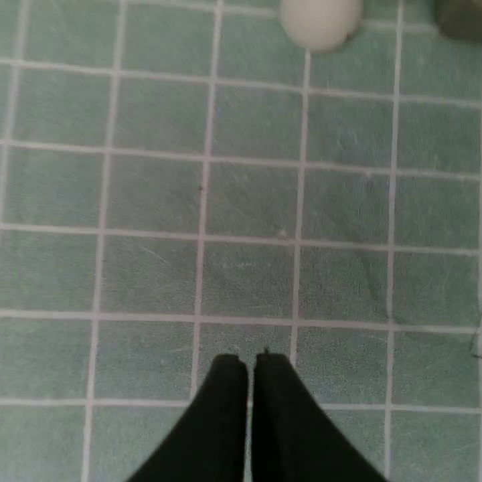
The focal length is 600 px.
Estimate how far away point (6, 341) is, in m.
0.275
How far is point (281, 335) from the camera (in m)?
0.294
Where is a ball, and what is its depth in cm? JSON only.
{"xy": [320, 23], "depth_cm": 29.1}
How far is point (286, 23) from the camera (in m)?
0.305
